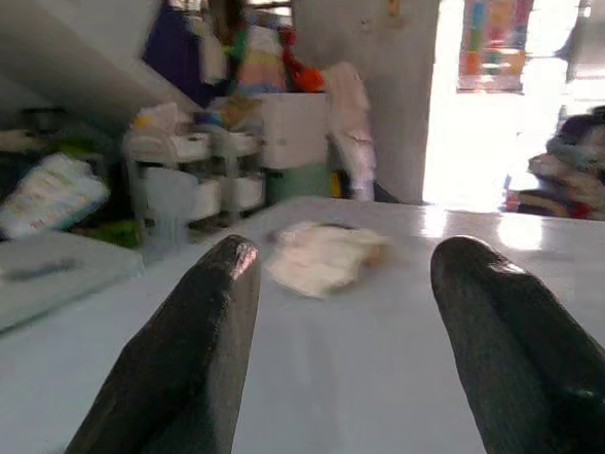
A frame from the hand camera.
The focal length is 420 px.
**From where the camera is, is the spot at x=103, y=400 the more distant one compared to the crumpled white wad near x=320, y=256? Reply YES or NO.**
NO

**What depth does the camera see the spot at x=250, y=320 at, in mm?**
92 mm

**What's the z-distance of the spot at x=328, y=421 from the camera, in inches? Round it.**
11 in

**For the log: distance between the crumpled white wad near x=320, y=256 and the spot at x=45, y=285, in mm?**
892 mm

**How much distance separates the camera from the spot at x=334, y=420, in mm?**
272 mm

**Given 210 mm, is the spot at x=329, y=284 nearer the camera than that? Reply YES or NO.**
NO

